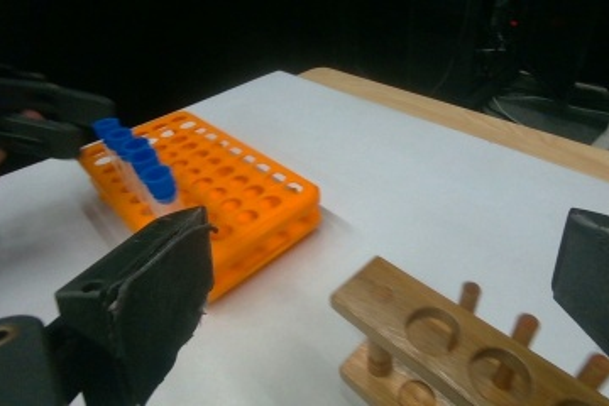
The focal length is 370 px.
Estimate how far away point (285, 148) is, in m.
0.44
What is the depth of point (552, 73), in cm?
162.0
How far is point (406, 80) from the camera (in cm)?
157.9
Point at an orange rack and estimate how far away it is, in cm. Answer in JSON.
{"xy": [259, 198], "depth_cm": 29.2}
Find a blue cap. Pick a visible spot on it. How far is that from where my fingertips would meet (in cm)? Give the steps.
Where the fingertips would meet: pixel (373, 230), depth: about 11.2 cm
Blue cap: pixel (156, 176), depth: about 21.0 cm
Ahead = object depth - fingertip depth = 21.0 - 11.2 = 9.8 cm
Right of the fingertips: about -11.7 cm
Down from the fingertips: about -2.4 cm
Total distance = sqrt(ahead^2 + right^2 + down^2) = sqrt(9.8^2 + (-11.7)^2 + (-2.4)^2) = 15.4 cm
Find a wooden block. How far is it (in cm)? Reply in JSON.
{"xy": [450, 351], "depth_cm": 14.6}
